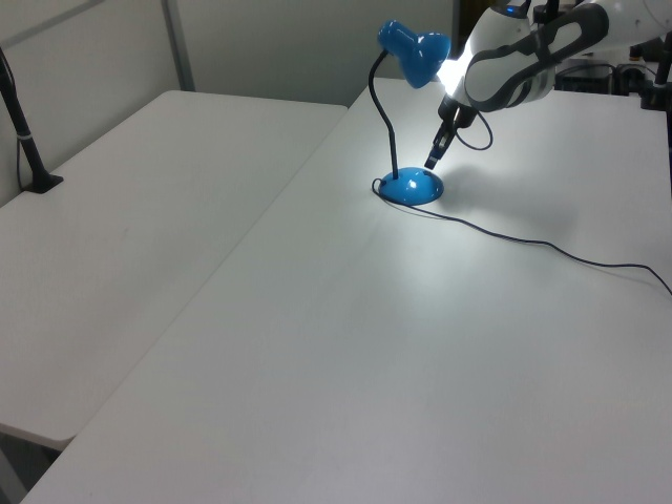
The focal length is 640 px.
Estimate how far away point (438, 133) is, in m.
1.31
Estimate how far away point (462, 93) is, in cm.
121.3
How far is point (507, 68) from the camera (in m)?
1.04
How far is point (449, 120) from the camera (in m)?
1.26
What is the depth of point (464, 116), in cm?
124.9
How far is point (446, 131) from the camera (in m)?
1.28
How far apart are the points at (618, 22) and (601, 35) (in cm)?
2.8
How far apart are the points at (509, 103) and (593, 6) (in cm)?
20.4
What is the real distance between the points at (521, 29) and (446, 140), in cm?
25.7
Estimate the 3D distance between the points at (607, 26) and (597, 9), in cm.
2.8
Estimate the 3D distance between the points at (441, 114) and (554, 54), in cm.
31.3
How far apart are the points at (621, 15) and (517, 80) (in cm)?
17.4
